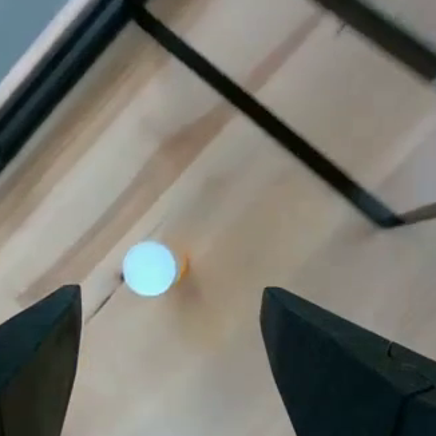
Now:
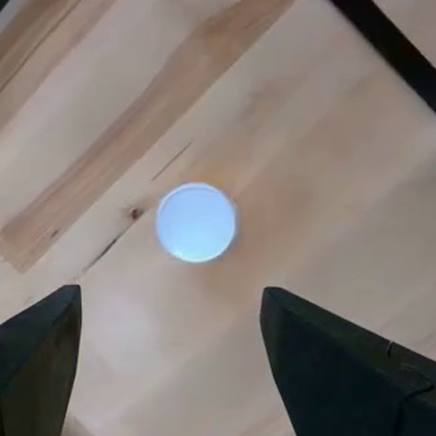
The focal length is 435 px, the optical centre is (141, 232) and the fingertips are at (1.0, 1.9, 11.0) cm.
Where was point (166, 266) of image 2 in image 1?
[149, 314]
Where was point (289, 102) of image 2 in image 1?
[231, 190]
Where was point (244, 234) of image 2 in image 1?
[207, 288]
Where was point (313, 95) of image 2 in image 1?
[248, 185]
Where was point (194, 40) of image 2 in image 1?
[162, 151]
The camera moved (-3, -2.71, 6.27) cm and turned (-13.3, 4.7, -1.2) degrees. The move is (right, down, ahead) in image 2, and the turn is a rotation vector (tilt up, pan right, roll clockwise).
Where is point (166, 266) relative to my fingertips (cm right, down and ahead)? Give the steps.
Same point in image 1: (149, 314)
Lens distortion: small
With the camera's turn undone = (149, 314) rotated by (13.3, -4.7, 1.2) degrees = (113, 212)
Disparity in y = 212 - 266 = -54 px
Pixels from centre = 212 - 232 = -20 px
Depth = (focal length * move down - pixels from centre * move ahead) / disparity = (435 * (-2.71) - (-20) * 6.27) / (-54) = (-1178.85 - (-125.4)) / (-54) = -1053.45 / (-54) = 19.5 cm
Right of the camera = (x - centre x) * depth / focal length = (166 - 141) * 19.5 / 435 = 1.1 cm
Down from the camera = (y - centre y) * depth / focal length = (266 - 232) * 19.5 / 435 = 1.5 cm
From the fingertips = (right, down, depth) - fingertips = (1.1, 1.5, 19.5) - (1.0, 1.9, 11.0) = (0.1, -0.4, 8.5) cm
Between the fingers? no
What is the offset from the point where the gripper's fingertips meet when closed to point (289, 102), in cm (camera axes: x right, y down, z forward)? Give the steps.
Same point in image 1: (231, 190)
Lens distortion: small
With the camera's turn undone = (231, 190) rotated by (13.3, -4.7, 1.2) degrees = (200, 87)
Disparity in x = 200 - 289 = -89 px
Pixels from centre = 200 - 141 = 59 px
Depth = (focal length * move right - pixels from centre * move ahead) / disparity = (435 * (-3) - 59 * 6.27) / (-89) = (-1305 - 369.93) / (-89) = -1674.93 / (-89) = 18.8 cm
Right of the camera = (x - centre x) * depth / focal length = (289 - 141) * 18.8 / 435 = 6.4 cm
Down from the camera = (y - centre y) * depth / focal length = (102 - 232) * 18.8 / 435 = -5.6 cm
From the fingertips = (right, down, depth) - fingertips = (6.4, -5.6, 18.8) - (1.0, 1.9, 11.0) = (5.4, -7.5, 7.8) cm
Between the fingers? no
